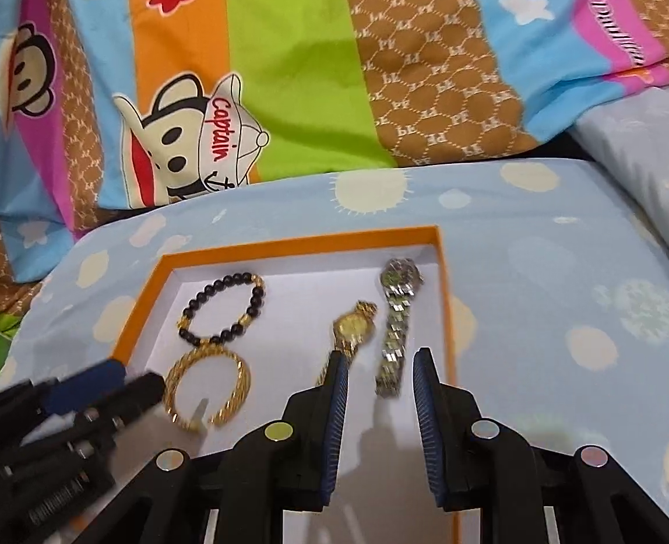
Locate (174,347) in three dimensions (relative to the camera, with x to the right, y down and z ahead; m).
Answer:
(-0.114, 0.052, 0.233)

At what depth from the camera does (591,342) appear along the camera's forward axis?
15.7cm

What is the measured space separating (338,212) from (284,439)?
228 millimetres

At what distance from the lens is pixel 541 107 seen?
10.89 inches

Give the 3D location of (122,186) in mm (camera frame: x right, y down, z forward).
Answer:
(-298, -117, 431)

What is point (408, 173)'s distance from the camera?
0.986 feet

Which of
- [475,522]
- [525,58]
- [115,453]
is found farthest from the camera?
[525,58]

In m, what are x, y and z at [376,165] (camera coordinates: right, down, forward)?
(0.041, -0.106, 0.349)

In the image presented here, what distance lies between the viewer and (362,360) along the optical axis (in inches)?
7.57

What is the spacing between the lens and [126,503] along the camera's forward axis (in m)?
0.053

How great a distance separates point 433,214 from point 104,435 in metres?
0.249

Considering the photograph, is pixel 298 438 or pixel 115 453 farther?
pixel 115 453

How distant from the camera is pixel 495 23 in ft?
0.990

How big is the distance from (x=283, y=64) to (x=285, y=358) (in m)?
0.313

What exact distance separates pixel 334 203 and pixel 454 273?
12.2 cm

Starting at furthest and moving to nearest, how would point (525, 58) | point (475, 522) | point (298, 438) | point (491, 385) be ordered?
point (525, 58), point (491, 385), point (475, 522), point (298, 438)

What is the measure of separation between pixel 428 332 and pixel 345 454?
0.079 m

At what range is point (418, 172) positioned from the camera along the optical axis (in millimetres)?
298

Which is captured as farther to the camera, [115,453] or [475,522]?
[115,453]

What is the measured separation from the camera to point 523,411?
14.7 centimetres

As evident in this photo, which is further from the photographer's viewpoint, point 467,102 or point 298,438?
point 467,102

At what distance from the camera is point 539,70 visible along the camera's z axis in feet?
0.911

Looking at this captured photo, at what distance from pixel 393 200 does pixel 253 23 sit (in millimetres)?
282
